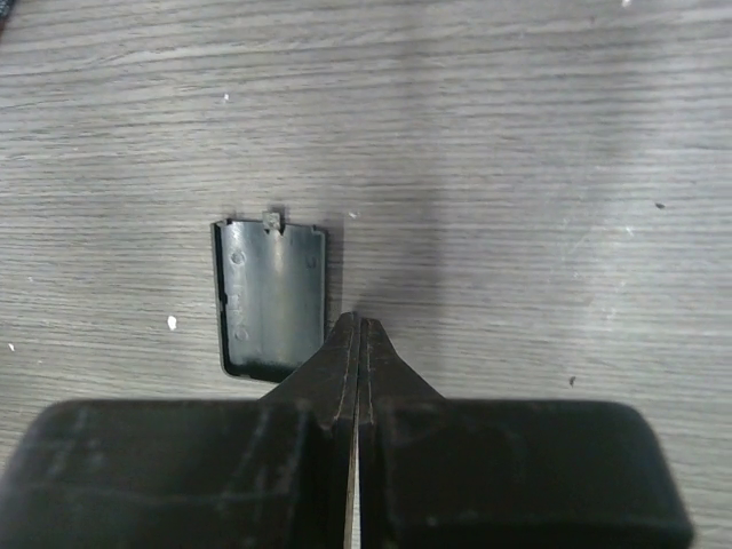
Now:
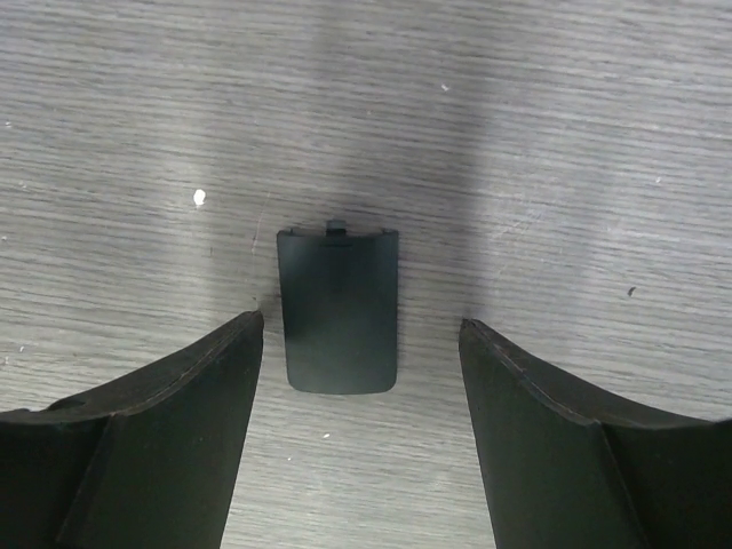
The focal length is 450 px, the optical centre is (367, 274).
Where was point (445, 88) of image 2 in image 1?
[352, 216]
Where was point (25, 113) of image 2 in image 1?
[40, 269]
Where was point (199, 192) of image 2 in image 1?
[171, 318]
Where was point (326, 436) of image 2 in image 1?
hidden
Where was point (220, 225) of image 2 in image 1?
[191, 343]
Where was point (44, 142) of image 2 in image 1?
[55, 289]
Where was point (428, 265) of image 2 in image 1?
hidden
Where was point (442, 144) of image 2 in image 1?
[359, 263]
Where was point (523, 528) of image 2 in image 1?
on the gripper
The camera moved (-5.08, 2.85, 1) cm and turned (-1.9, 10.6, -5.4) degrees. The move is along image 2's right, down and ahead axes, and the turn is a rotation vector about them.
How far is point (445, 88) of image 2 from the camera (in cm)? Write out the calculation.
In image 1: (352, 216)
Lens distortion: small
Without the rotation = (352, 216) rotated by (1.9, -10.6, 5.4) degrees = (273, 194)
Parallax in x = 273 - 445 = -172 px
Pixels from centre = 273 - 367 = -94 px
Depth = (focal length · move right - pixels from centre · move ahead) / parallax = (450 · (-5.08) - (-94) · 1) / (-172) = (-2286 - (-94)) / (-172) = -2192 / (-172) = 12.7 cm
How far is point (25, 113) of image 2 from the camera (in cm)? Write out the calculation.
In image 1: (40, 269)
Lens distortion: small
Without the rotation = (40, 269) rotated by (1.9, -10.6, 5.4) degrees = (-107, 211)
Parallax in x = -107 - 25 = -132 px
Pixels from centre = -107 - 367 = -474 px
Depth = (focal length · move right - pixels from centre · move ahead) / parallax = (450 · (-5.08) - (-474) · 1) / (-132) = (-2286 - (-474)) / (-132) = -1812 / (-132) = 13.7 cm
